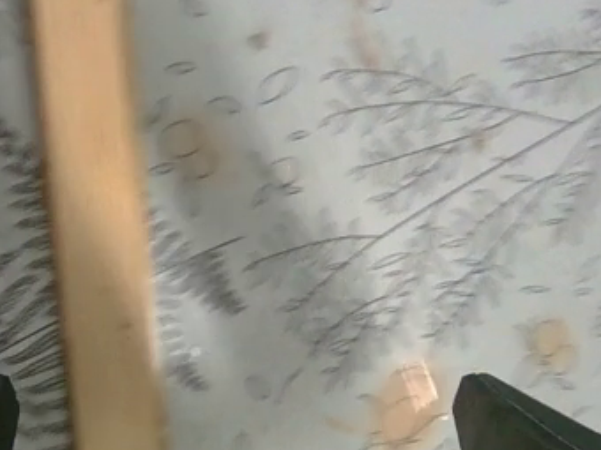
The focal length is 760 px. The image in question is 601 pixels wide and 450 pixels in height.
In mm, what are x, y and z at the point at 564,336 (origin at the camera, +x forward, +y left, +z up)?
(204, -70, -30)

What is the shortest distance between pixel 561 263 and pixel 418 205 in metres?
0.046

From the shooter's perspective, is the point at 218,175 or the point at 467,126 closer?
the point at 218,175

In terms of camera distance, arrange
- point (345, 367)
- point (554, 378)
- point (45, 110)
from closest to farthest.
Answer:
1. point (45, 110)
2. point (345, 367)
3. point (554, 378)

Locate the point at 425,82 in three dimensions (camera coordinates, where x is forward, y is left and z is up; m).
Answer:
(0.185, -0.029, 0.033)

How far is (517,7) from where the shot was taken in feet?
0.638

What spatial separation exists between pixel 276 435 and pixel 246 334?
2.5 centimetres

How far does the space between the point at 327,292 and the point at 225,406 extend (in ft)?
0.116

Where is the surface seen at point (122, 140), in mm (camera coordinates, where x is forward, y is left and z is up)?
(154, 36, 17)

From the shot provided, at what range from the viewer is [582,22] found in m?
0.203

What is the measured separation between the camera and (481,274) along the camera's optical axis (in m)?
0.193

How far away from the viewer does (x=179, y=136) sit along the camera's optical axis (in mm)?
161

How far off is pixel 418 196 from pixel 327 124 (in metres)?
0.029

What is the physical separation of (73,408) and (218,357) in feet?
0.108

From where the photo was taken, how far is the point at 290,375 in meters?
0.173

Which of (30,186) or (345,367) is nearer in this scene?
(30,186)

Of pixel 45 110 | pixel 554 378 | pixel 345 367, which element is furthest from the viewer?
pixel 554 378

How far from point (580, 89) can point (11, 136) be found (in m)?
0.141

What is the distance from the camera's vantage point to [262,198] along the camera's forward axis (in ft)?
0.555

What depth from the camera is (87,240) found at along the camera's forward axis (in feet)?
0.495

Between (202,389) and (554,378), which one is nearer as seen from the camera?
(202,389)

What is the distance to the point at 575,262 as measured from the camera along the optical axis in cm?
20.4

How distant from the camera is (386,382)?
0.600ft
